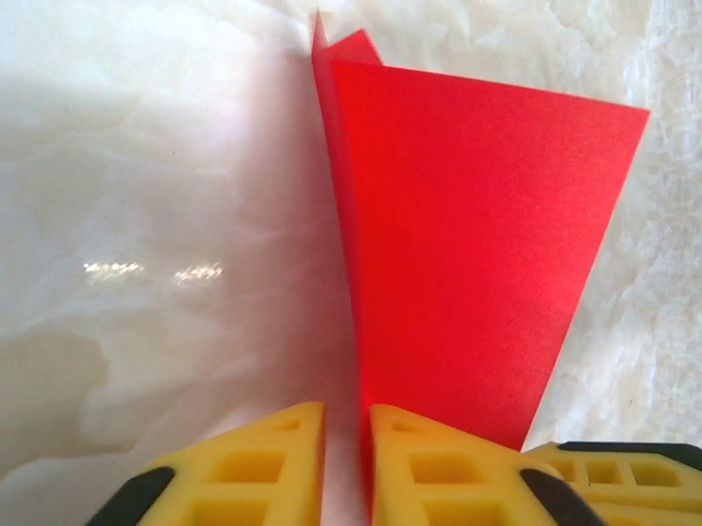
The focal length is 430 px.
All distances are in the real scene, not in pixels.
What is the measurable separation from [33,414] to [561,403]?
0.208 meters

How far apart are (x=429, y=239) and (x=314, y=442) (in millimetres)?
57

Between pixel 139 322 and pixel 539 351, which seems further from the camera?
pixel 539 351

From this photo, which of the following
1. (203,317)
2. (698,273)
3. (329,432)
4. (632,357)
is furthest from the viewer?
(698,273)

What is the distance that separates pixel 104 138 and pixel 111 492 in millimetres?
70

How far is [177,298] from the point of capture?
0.302 feet

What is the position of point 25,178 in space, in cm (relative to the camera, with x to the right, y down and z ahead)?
(-5.6, -1.6, 7.5)

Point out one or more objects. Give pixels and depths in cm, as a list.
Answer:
- plane (471, 241): 11.0 cm

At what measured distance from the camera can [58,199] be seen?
0.256 ft

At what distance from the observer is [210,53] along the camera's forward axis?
94 millimetres

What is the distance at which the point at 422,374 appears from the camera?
112 millimetres

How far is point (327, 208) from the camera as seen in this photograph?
0.379 feet

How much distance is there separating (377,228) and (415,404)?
47mm

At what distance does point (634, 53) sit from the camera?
243 mm

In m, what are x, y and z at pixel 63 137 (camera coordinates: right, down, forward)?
(-0.051, -0.024, 0.078)

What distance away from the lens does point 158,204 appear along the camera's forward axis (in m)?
0.089

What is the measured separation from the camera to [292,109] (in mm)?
108

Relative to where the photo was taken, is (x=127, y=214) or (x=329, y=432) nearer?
(x=127, y=214)
